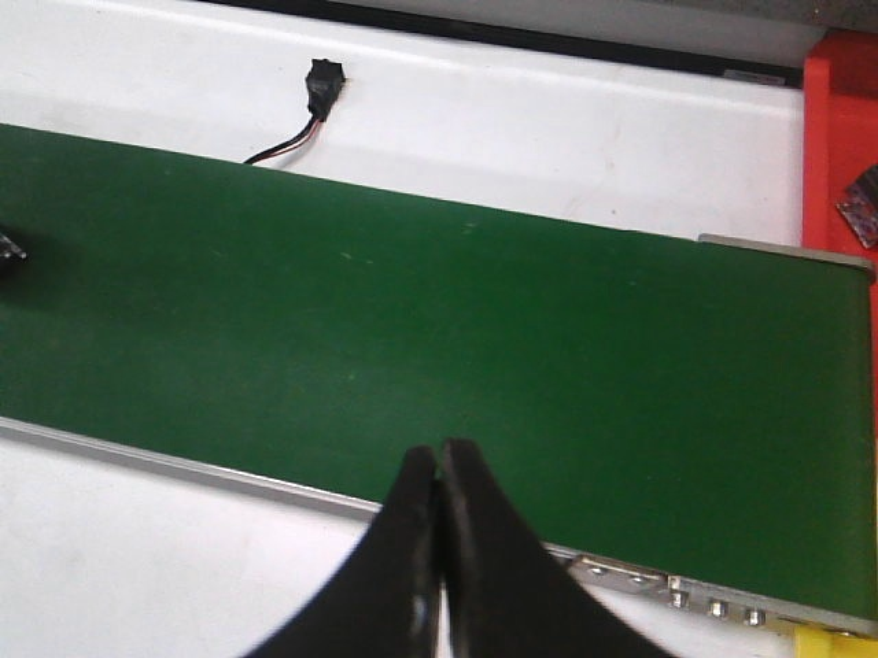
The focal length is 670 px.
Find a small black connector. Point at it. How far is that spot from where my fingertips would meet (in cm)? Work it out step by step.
Where the fingertips would meet: pixel (452, 498), depth ~ 11.7 cm
Small black connector: pixel (324, 81), depth ~ 43.8 cm
Ahead = object depth - fingertip depth = 43.8 - 11.7 = 32.1 cm
Right of the fingertips ~ -7.4 cm
Down from the fingertips ~ -18.2 cm
Distance = sqrt(ahead**2 + right**2 + down**2) = sqrt(32.1**2 + (-7.4)**2 + (-18.2)**2) = 37.6 cm
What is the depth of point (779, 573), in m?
0.255
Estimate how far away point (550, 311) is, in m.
0.302
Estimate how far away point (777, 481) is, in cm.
26.9
